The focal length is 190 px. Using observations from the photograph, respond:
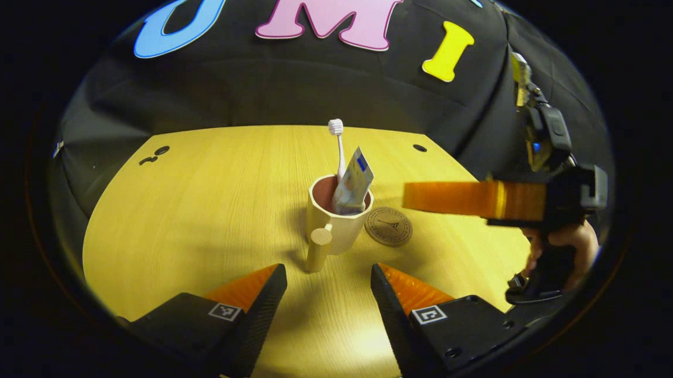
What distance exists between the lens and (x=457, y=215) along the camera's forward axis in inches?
14.52

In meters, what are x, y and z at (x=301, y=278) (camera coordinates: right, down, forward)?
(-0.046, 0.138, 0.225)

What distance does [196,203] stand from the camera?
0.883 ft

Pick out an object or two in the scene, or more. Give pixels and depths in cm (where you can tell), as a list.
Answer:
- peg-like handle [320, 250]: 17.7 cm
- cream cup [340, 223]: 20.8 cm
- white toothbrush [339, 146]
- wooden table [192, 204]: 26.5 cm
- round brown coaster [389, 225]: 32.2 cm
- toothpaste tube [354, 182]

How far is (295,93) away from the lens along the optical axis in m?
0.442

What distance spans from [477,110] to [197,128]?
43.05 inches

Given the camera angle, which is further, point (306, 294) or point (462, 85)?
point (462, 85)

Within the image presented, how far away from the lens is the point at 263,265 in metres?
0.227

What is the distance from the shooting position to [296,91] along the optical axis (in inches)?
17.26

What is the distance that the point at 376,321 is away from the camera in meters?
0.188

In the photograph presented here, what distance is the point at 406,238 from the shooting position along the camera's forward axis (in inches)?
12.04

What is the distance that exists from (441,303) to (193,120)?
0.659 m

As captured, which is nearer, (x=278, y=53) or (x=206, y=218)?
(x=206, y=218)

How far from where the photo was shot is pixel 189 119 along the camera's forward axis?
39.7 cm

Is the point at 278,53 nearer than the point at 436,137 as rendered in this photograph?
Yes

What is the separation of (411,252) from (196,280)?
1.116 ft

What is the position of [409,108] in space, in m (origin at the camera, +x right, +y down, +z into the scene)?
(0.257, -0.314, 0.564)

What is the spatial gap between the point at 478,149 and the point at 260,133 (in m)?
0.910
